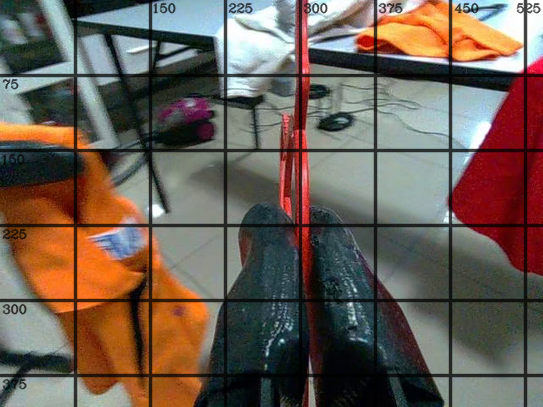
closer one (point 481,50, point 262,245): Point 262,245
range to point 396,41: 0.44 metres
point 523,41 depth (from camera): 0.44 metres
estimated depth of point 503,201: 0.43 metres
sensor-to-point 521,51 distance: 0.41 metres
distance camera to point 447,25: 0.44 metres
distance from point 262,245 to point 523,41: 0.54 metres
